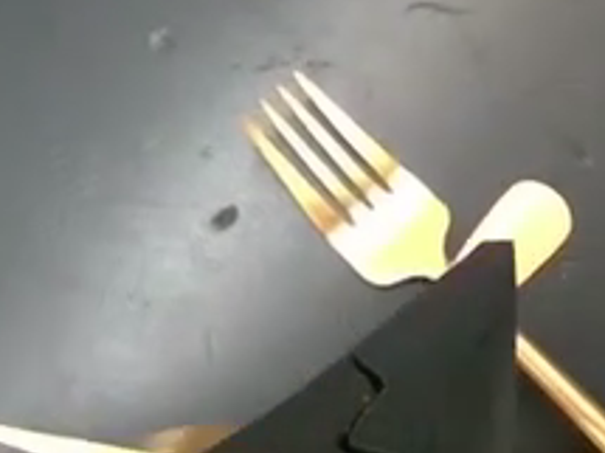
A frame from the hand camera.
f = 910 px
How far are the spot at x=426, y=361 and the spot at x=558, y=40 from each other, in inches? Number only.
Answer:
6.6
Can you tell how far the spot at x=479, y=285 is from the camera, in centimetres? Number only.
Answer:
9.0
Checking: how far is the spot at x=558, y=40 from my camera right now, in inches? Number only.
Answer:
8.8
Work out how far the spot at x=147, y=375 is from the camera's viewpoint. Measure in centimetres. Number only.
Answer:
21.8
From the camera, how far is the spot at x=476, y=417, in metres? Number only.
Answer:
0.075
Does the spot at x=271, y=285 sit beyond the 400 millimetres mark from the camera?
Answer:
no
